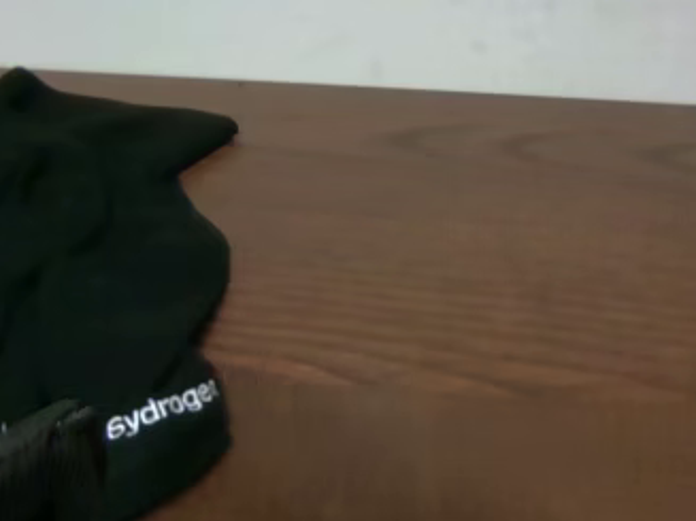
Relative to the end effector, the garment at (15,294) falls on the left.
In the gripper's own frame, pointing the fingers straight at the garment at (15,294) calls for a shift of 20.0 centimetres left and 11.9 centimetres down.
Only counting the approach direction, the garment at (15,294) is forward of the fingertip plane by 20.4 centimetres.
